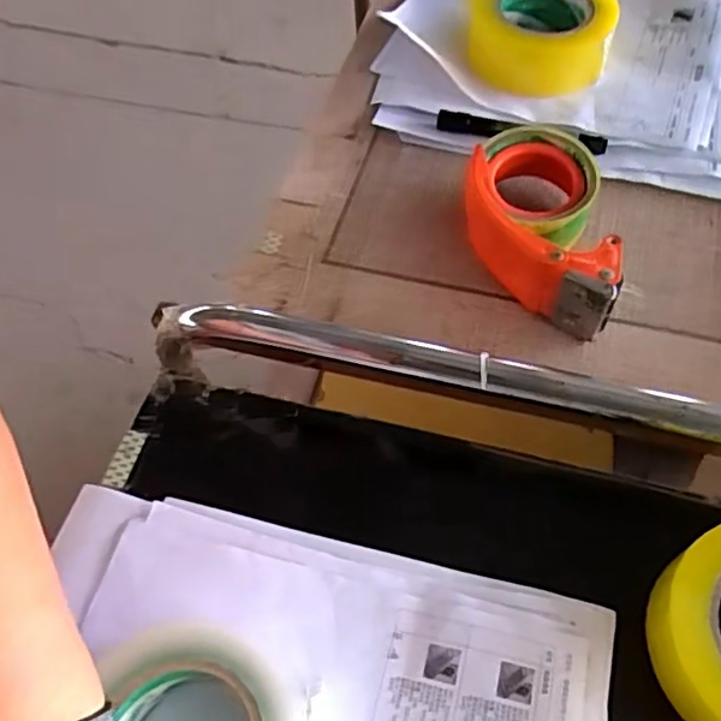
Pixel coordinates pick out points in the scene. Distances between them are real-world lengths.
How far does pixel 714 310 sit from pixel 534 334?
0.130 metres

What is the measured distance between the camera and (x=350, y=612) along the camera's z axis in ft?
1.332

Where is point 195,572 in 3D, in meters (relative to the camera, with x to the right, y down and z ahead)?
(-0.102, 0.131, 0.425)

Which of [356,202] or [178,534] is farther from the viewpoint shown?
[356,202]

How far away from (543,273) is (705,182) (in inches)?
7.62

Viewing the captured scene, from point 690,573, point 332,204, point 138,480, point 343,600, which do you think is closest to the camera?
point 690,573

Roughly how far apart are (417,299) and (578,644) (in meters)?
0.247

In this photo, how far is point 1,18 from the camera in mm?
2124

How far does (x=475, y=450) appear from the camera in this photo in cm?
46.7

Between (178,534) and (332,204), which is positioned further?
(332,204)

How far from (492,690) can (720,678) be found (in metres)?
0.120

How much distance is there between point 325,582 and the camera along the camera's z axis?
1.362 feet

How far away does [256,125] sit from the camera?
6.141ft

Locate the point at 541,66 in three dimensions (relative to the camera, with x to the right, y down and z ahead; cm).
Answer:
(15.1, -24.5, 56.2)

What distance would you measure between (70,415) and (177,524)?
1.271 metres

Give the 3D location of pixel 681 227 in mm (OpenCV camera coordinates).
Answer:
(245, -101, 507)

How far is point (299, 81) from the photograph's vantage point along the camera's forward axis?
6.575ft

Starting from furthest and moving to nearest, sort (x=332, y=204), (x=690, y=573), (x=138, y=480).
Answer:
(x=332, y=204)
(x=138, y=480)
(x=690, y=573)

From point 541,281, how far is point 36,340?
1.409 m

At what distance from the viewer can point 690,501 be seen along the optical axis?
17.07 inches

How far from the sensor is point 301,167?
0.554 meters

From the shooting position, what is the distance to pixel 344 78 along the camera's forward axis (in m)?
0.601
